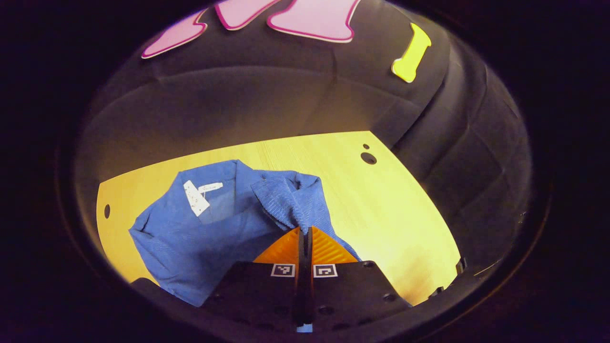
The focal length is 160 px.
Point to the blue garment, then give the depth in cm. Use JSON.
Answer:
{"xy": [224, 224], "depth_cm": 23.8}

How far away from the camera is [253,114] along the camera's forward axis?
0.320m

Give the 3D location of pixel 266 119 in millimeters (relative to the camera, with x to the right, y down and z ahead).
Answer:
(-98, -161, 355)

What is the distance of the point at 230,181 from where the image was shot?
1.007 ft

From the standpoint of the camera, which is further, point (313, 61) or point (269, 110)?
point (269, 110)

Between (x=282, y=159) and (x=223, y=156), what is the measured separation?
168mm

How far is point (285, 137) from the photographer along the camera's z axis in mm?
465

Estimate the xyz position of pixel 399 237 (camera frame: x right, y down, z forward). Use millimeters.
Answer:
(253, 188, 318)

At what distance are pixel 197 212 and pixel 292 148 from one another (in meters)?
0.320

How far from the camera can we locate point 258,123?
35.6 cm

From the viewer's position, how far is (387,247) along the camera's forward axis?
29.6cm

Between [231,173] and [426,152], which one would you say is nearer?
[231,173]

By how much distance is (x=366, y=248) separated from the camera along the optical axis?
288 mm

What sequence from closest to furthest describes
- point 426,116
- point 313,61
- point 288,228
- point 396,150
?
point 288,228 < point 313,61 < point 426,116 < point 396,150

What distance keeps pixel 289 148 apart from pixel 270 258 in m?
0.386

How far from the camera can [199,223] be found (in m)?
0.233

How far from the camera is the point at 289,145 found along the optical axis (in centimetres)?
45.1

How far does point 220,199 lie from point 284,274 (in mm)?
266
